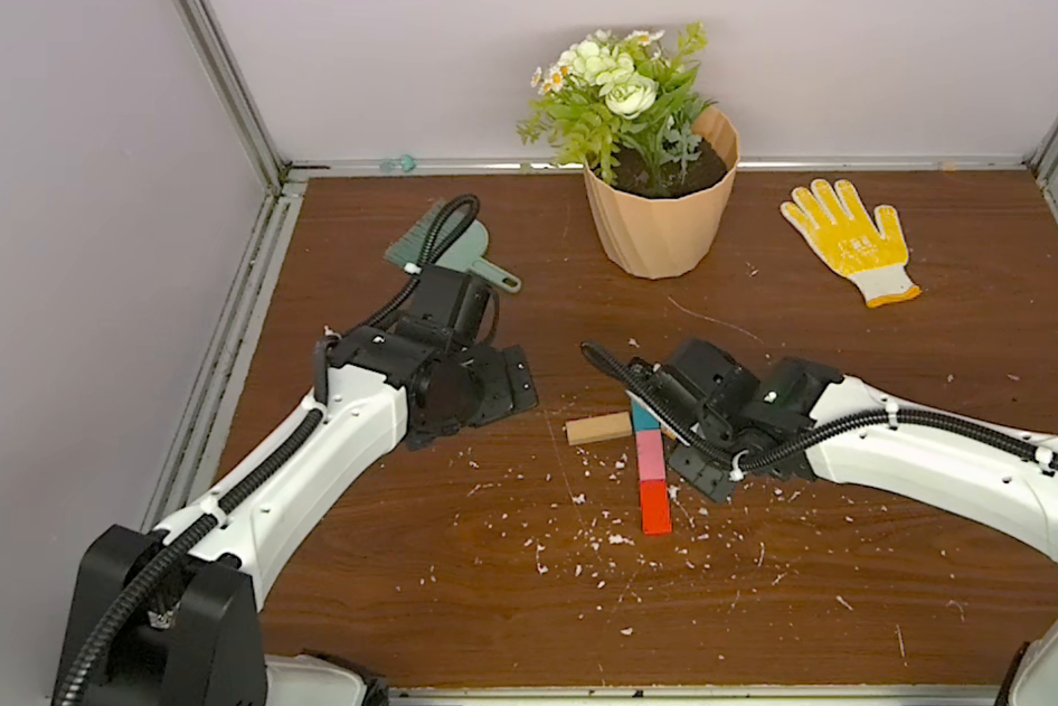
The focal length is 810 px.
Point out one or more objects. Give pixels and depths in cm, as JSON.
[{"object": "left natural wooden block", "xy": [577, 430], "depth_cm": 94.5}, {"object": "yellow work glove", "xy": [874, 253], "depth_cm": 112.2}, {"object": "artificial green white plant", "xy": [639, 118], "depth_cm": 87.5}]
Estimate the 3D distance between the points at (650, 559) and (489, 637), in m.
0.18
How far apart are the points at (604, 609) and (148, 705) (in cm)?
49.0
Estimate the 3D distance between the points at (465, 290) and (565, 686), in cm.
40.6
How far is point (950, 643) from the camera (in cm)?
81.4
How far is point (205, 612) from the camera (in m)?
0.41
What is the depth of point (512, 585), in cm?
85.7
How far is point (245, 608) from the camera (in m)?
0.43
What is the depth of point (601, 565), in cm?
85.9
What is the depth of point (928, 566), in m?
0.86
